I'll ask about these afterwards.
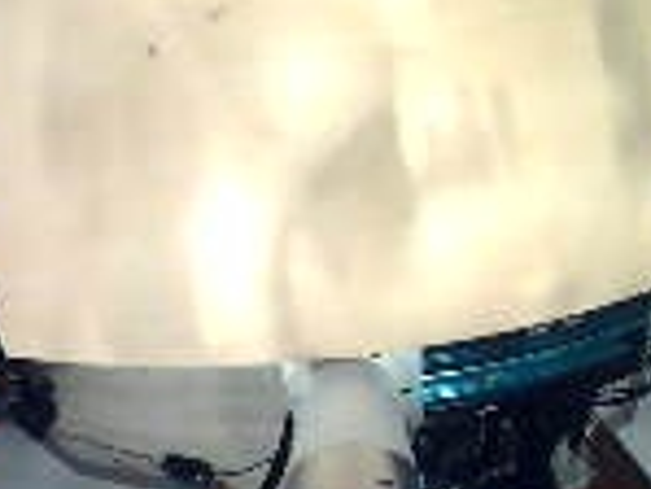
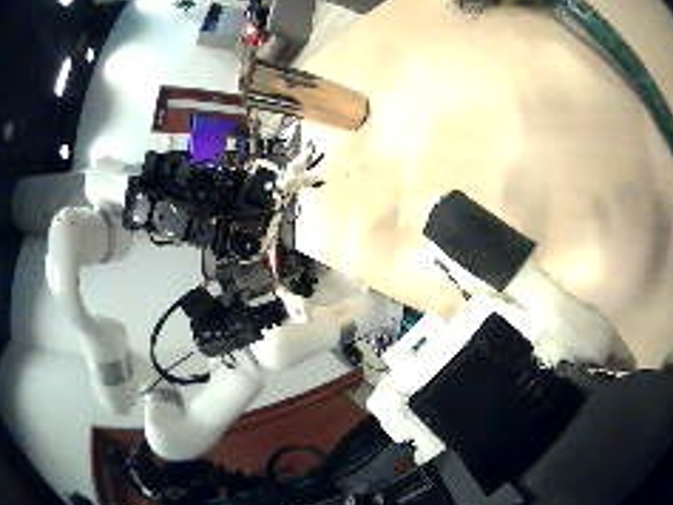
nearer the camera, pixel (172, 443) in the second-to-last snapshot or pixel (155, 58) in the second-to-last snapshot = pixel (155, 58) in the second-to-last snapshot
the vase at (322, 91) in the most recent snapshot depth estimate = 368 millimeters
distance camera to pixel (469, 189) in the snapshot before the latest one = 237 millimeters
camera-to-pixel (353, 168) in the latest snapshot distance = 516 millimeters
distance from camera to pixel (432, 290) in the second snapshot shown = 374 millimeters
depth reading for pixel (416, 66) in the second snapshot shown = 319 millimeters
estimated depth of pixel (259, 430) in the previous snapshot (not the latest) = 1144 millimeters
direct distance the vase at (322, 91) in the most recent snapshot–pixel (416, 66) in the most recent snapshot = 205 millimeters
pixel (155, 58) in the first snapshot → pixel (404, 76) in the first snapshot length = 192 millimeters
